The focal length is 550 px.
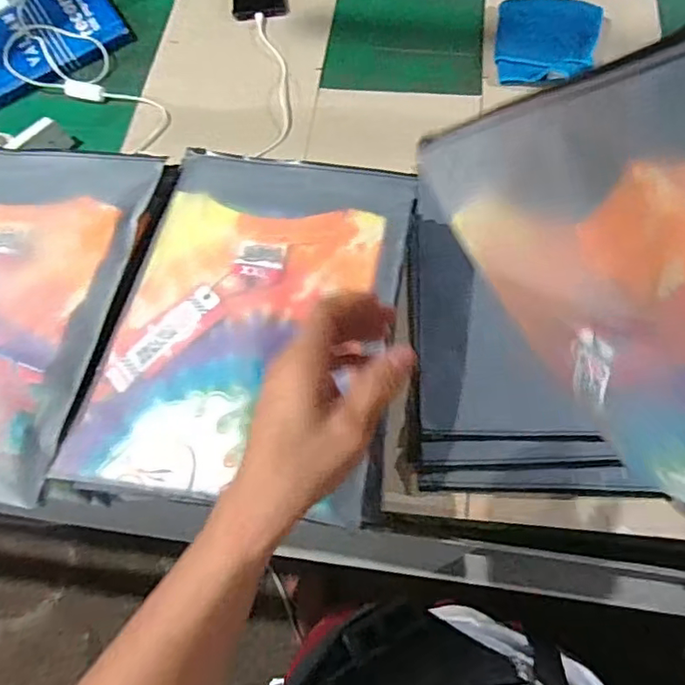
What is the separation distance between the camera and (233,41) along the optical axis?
0.789 meters

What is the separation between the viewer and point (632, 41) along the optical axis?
27.95 inches

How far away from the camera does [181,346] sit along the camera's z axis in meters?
0.518

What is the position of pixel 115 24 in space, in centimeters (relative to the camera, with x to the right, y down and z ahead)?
(-34.2, -48.4, 81.9)

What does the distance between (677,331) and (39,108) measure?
0.855 m

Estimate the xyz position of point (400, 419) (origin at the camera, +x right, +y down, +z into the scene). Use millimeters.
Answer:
(65, 79, 611)

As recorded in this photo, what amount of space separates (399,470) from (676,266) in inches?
16.04

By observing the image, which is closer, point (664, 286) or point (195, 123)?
point (664, 286)

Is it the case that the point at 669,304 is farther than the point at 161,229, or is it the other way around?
the point at 161,229

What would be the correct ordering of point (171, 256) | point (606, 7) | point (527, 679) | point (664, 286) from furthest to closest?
point (606, 7)
point (171, 256)
point (527, 679)
point (664, 286)

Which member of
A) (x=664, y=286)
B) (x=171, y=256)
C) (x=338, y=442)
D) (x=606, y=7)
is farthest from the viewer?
(x=606, y=7)

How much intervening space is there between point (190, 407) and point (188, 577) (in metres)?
0.177

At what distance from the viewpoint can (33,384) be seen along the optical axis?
52.1cm

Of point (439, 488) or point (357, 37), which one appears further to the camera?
point (357, 37)

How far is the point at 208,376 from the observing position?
1.649 feet

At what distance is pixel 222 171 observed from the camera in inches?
23.25

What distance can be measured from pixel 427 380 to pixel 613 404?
24.7 centimetres

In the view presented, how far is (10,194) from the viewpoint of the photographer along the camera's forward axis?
23.45 inches

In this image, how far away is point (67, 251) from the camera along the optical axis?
56.4cm

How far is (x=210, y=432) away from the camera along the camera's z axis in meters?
0.482

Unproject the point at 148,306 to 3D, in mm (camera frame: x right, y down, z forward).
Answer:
(-179, -38, 545)

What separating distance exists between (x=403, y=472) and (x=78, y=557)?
4.035 ft

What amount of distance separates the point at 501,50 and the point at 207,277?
1.719 ft
